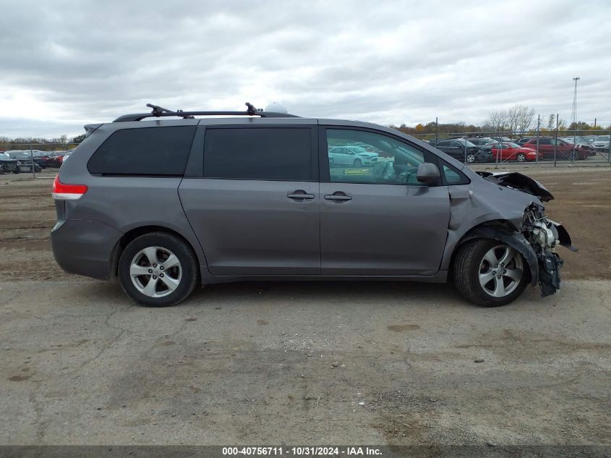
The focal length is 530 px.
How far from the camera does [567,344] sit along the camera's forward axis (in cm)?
427

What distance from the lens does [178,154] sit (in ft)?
17.3

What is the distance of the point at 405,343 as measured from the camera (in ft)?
14.1

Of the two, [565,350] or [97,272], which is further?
[97,272]

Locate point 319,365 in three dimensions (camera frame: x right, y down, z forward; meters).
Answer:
(0.11, 1.00, 3.92)

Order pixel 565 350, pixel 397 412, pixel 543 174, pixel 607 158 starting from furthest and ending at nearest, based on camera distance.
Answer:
pixel 607 158 → pixel 543 174 → pixel 565 350 → pixel 397 412

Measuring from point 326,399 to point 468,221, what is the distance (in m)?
2.43

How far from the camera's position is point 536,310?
508cm

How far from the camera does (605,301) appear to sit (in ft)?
17.4

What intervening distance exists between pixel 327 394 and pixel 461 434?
87cm

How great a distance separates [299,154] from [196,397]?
2.60 m

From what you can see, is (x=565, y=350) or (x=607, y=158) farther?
(x=607, y=158)

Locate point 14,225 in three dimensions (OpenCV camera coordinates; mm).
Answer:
(-5637, -70, 10344)

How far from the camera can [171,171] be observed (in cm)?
523

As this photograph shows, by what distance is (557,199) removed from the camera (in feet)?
40.4

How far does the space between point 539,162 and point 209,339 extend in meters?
26.2

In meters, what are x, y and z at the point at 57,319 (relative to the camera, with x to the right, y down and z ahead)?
(-2.31, 0.84, 4.98)

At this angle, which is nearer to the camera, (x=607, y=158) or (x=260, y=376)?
(x=260, y=376)

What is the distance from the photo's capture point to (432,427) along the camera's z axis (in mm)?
3068

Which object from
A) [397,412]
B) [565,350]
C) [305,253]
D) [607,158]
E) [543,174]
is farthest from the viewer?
[607,158]

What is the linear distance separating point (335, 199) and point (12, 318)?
10.6 feet

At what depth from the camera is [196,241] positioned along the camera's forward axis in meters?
5.13

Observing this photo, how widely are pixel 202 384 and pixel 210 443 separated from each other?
724 mm
